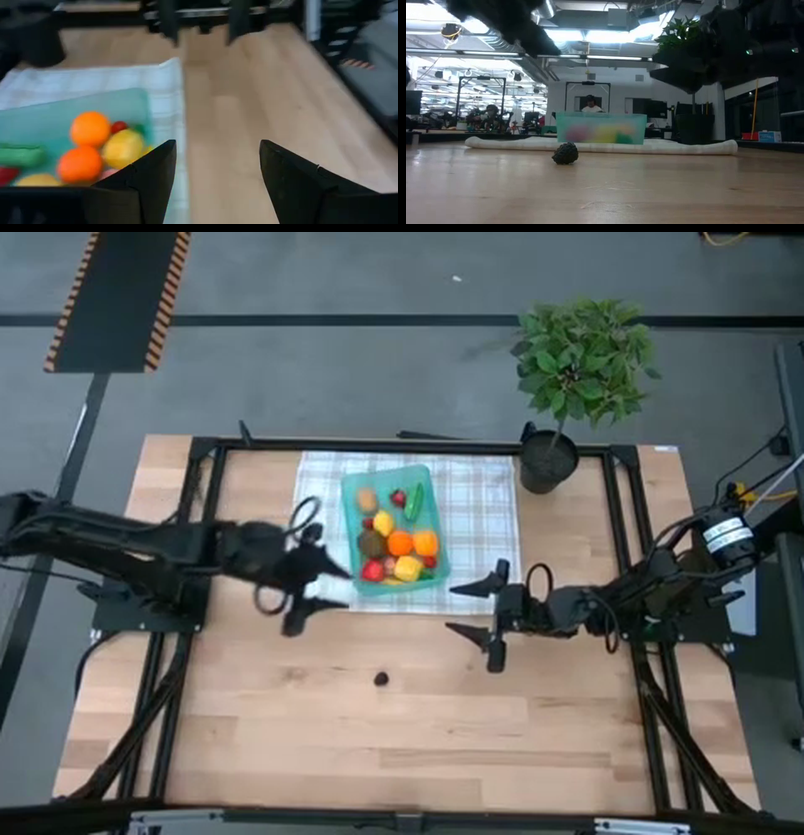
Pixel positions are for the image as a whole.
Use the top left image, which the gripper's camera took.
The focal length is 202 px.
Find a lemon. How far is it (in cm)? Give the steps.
Pixel: (123, 148)
Edges: (103, 159), (142, 136)
Span in pixels = √((142 - 103)² + (159 - 136)²) = 45 px
True span ≈ 5.8 cm
Distance from the camera = focal length · true span / span in pixels = 202 · 5.8 / 45 = 26.0 cm
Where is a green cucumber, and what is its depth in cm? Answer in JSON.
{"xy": [18, 154], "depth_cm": 26.7}
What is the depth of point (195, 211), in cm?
25.4
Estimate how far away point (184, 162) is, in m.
0.292
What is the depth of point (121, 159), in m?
0.260
